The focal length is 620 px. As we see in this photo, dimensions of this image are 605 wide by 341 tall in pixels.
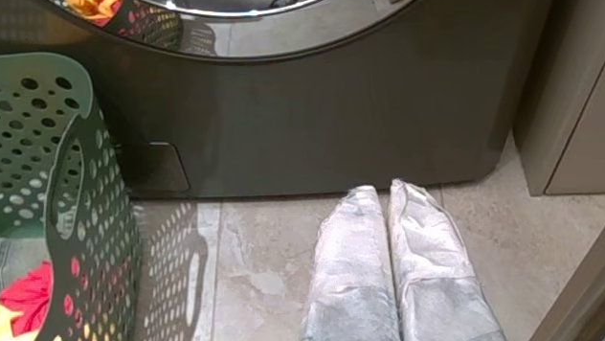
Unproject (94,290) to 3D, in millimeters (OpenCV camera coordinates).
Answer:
(-218, 127, 660)

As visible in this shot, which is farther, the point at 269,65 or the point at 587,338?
the point at 269,65

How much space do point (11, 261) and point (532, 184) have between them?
74.2 cm

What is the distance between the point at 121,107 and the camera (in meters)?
0.784

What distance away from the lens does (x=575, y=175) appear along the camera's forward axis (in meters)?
0.855

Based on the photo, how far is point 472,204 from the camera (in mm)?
919

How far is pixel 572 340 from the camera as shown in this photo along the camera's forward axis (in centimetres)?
53.1

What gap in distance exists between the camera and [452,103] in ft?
2.540

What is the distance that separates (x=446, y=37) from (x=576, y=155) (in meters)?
0.277

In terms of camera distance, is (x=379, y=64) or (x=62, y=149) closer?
(x=62, y=149)

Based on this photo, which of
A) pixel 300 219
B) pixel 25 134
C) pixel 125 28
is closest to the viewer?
pixel 125 28

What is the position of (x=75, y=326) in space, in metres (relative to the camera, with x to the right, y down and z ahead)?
(-0.219, 0.152, 0.606)

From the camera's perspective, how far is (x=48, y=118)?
77.3 cm

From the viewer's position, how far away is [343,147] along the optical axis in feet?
2.750

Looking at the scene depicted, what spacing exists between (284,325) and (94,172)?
1.067 feet

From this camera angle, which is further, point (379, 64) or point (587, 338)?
point (379, 64)

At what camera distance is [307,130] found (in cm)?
80.8

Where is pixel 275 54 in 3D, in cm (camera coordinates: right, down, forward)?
(-2.6, -12.6, 69.1)

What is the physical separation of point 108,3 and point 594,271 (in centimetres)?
51.4

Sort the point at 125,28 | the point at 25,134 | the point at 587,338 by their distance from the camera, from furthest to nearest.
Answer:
1. the point at 25,134
2. the point at 125,28
3. the point at 587,338

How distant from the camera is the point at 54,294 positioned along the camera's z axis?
55.6 centimetres

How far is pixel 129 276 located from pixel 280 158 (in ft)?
0.825

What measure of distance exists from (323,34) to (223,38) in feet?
0.342
